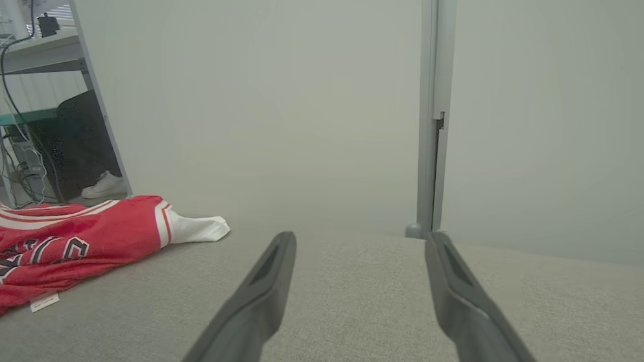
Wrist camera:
**Question:** is the camera less than 22 cm away from the jersey at (63, 244)
a. No
b. Yes
**Answer:** a

**Question:** Let me know whether the surface at (53, 179) is farther from the camera than 70 cm.
a. Yes
b. No
**Answer:** a

**Question:** Calculate the distance from the surface at (286, 254) to the jersey at (63, 244).
a. 56.2 cm
b. 19.2 cm
c. 39.2 cm
d. 27.4 cm
**Answer:** c

**Question:** how far away is the surface at (64, 64) from the camera in this shot
a. 83.6 cm
b. 30.6 cm
c. 50.6 cm
d. 138.1 cm
**Answer:** d

**Question:** Depth reading at the surface at (286, 254)?
a. 16.6 cm
b. 51.1 cm
c. 29.1 cm
d. 9.4 cm
**Answer:** d

